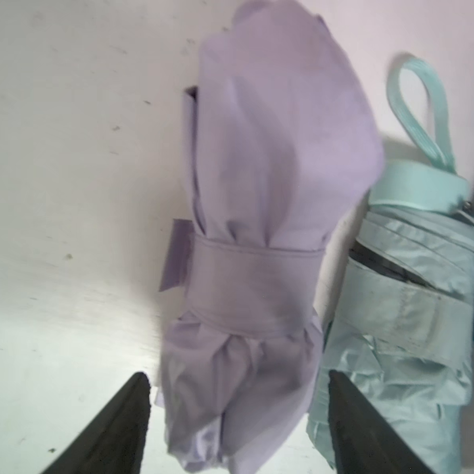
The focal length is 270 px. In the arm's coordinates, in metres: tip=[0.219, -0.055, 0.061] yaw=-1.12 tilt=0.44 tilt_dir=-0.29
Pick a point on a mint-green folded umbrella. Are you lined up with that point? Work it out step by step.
Mint-green folded umbrella: at (403, 313)
Going straight down, the gripper lands at: (213, 316)
Error right in the picture ~ 0.090 m
Error up in the picture ~ 0.007 m
Picture right, in the arm's axes = (cos(yaw), sin(yaw)) = (cos(-1.12), sin(-1.12)) = (0.436, -0.900)
Picture up, in the arm's axes = (-sin(yaw), cos(yaw)) = (0.900, 0.436)
Move = error right * picture right + error up * picture up = 0.090 * (0.436, -0.900) + 0.007 * (0.900, 0.436) = (0.046, -0.078) m
Goal = tip + move = (0.219, -0.055) + (0.046, -0.078) = (0.265, -0.133) m
Distance to move = sqrt(0.046**2 + (-0.078)**2) = 0.091 m
Lined up (within 0.02 m)? 0.091 >= 0.02, so no
